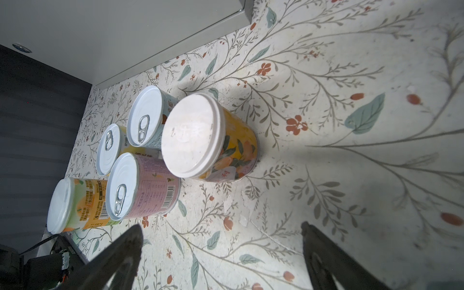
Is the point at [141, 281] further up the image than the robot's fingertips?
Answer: no
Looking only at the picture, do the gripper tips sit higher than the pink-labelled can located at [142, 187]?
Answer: no
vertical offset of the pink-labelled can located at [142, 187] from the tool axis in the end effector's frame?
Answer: down 3.8 cm
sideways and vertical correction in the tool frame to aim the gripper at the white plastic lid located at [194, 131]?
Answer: left 2.1 cm, up 3.9 cm
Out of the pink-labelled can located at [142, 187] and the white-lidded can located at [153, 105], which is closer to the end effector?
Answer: the pink-labelled can
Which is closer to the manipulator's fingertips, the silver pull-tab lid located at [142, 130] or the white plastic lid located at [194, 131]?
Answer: the white plastic lid
